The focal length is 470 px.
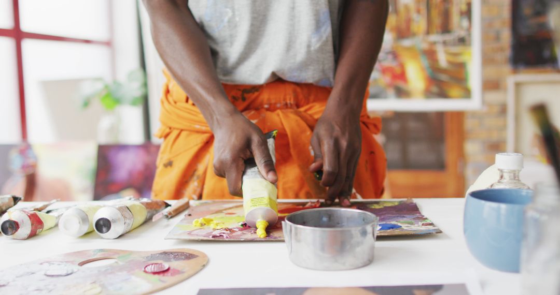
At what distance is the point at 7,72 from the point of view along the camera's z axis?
92.1 inches

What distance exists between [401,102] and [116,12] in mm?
2040

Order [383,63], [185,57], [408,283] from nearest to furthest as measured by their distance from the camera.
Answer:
[408,283], [185,57], [383,63]

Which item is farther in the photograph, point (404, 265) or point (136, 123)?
point (136, 123)

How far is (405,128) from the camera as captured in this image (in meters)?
3.11

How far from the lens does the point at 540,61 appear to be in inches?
116

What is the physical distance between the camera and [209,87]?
2.85ft

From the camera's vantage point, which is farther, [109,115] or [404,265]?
[109,115]

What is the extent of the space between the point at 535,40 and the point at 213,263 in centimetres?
305

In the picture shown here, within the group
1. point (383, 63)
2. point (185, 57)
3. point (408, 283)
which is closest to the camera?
point (408, 283)

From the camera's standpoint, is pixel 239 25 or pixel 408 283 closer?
pixel 408 283

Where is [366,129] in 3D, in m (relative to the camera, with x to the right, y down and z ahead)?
(0.19, -0.04, 1.04)

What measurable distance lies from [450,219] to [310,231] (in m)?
0.32

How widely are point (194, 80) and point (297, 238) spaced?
1.54 feet

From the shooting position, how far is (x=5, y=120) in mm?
2352

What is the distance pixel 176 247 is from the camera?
61cm

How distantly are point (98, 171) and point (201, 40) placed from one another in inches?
40.7

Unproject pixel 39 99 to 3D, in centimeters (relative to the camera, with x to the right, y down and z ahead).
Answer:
(-137, -28, 264)

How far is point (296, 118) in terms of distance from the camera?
36.6 inches

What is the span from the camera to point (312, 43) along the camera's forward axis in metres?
0.95

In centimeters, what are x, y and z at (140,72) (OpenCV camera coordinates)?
(-87, -47, 288)

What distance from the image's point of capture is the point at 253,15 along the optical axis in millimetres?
955

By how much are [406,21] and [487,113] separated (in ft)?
2.60
